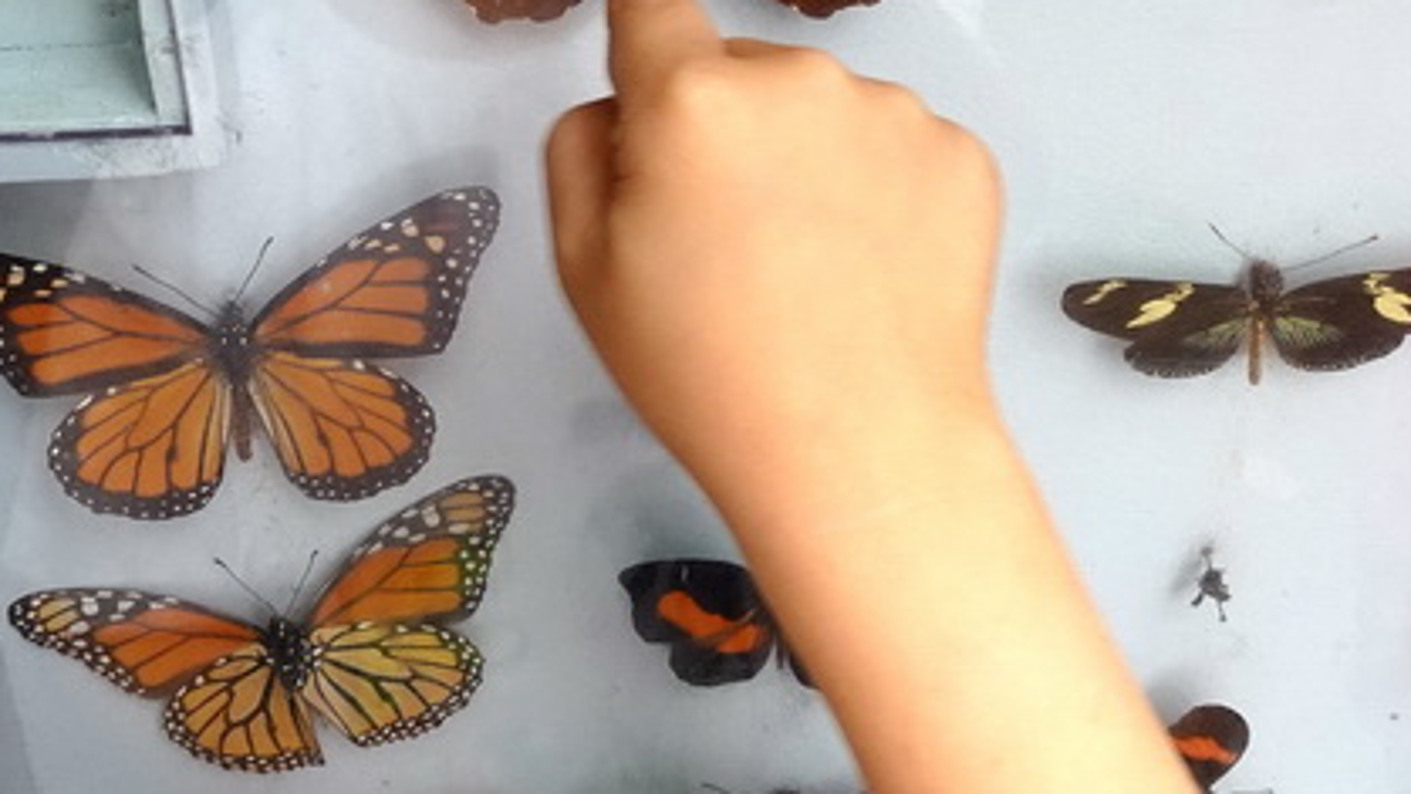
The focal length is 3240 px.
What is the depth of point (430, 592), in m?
0.61
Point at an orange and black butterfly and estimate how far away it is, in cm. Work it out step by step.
Pixel: (234, 363)
Opposite edges: (5, 376), (454, 336)
Size in pixels = sqrt((454 - 5)**2 + (376 - 336)**2) = 451 px
Actual size ~ 8.0 cm
Depth = focal length * actual size / size in pixels = 3240 * 8.0 / 451 = 57.5 cm
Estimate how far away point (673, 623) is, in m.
0.62
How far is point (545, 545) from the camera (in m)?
0.61
